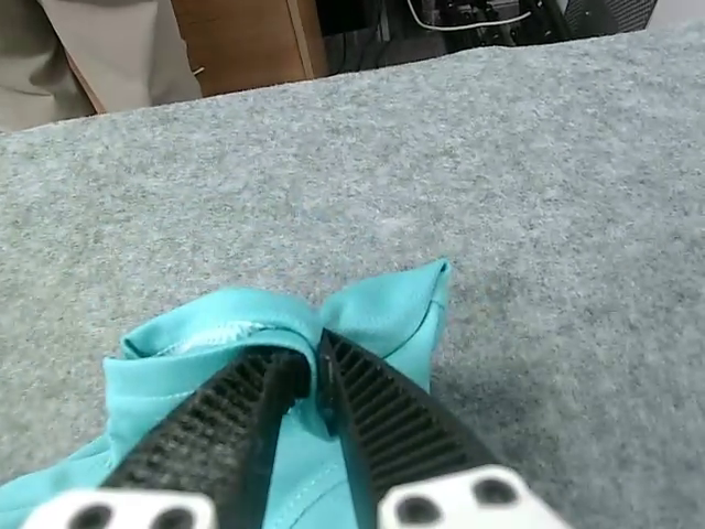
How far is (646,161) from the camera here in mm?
210

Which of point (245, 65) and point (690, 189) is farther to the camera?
point (245, 65)

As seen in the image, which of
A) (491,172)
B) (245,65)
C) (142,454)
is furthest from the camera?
(245,65)

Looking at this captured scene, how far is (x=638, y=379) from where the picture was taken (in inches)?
6.76

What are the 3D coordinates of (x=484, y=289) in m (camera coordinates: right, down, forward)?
(0.054, 0.012, 0.193)

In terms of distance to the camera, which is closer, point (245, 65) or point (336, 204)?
point (336, 204)

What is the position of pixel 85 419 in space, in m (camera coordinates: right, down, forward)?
(-0.106, 0.066, 0.204)

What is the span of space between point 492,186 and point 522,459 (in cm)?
10.9

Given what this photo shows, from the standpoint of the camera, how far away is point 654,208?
0.199m

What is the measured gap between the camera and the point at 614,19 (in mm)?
766

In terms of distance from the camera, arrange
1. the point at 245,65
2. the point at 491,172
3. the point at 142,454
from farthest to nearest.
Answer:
the point at 245,65 → the point at 491,172 → the point at 142,454

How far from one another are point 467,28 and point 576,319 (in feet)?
3.492

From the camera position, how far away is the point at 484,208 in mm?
211

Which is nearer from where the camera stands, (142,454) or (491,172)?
(142,454)

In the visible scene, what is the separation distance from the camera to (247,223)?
0.230 m

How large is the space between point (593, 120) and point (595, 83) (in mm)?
22

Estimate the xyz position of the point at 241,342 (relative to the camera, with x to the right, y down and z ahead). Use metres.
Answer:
(-0.025, 0.021, 0.123)

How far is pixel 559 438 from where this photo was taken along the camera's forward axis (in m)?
0.168

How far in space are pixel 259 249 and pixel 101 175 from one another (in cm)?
11.0

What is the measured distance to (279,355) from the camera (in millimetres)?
121

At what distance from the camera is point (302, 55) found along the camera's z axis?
83.7cm

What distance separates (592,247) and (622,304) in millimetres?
25

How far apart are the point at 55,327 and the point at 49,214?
6.9 centimetres
